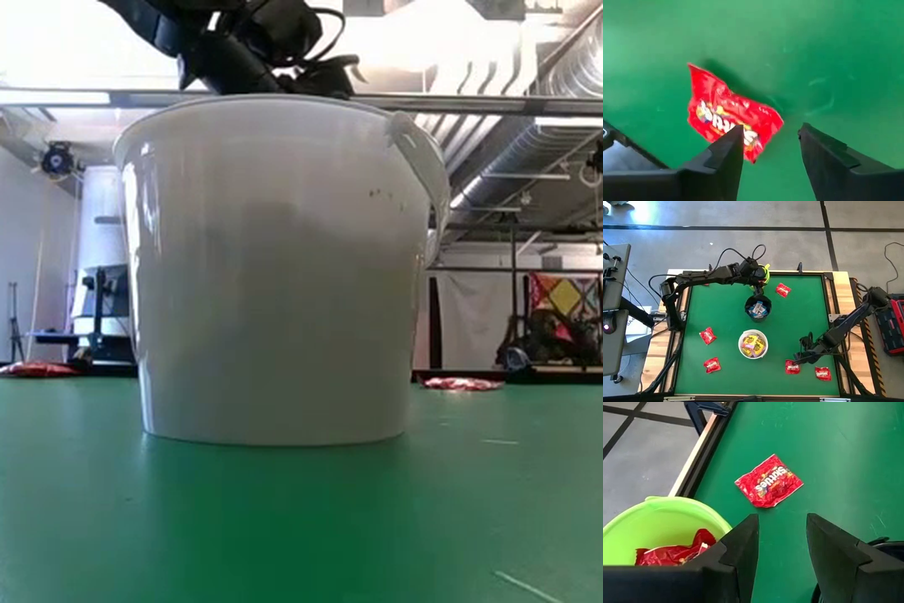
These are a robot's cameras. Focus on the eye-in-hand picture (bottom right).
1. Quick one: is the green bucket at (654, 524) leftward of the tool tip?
Yes.
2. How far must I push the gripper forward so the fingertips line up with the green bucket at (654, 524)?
About 10.3 cm.
